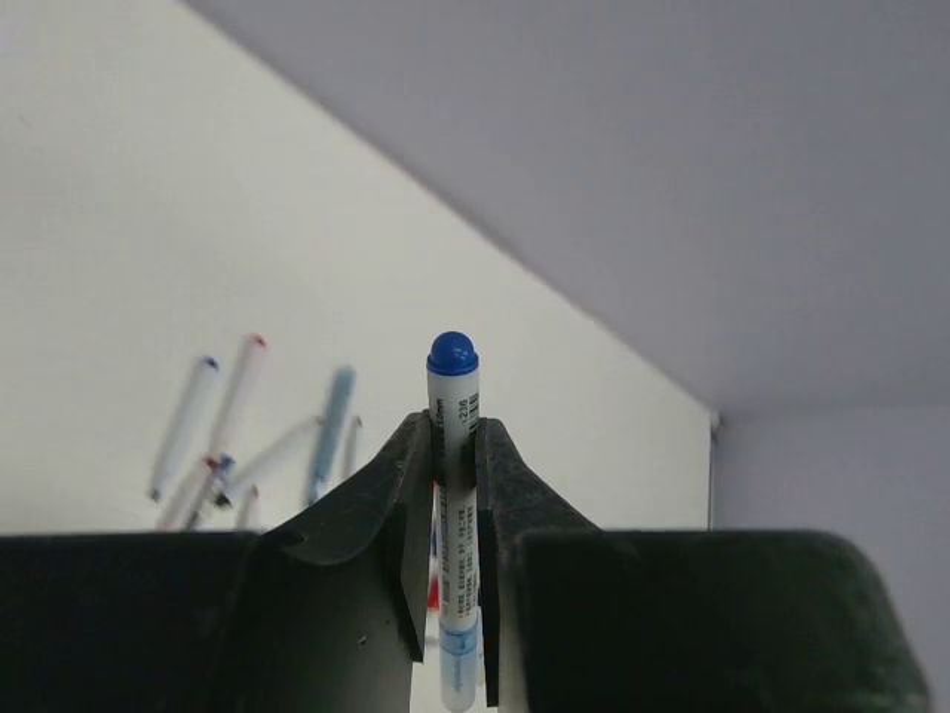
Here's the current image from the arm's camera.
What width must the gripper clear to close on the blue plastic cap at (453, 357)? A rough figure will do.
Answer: 1 cm.
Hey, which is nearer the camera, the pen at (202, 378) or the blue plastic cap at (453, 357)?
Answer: The blue plastic cap.
